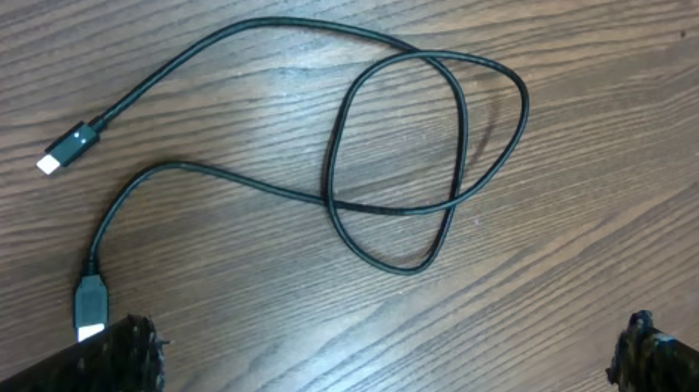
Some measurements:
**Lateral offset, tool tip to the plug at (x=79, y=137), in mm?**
From here, 159 mm left.

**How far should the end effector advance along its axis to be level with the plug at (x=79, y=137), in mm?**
156 mm along the approach axis.

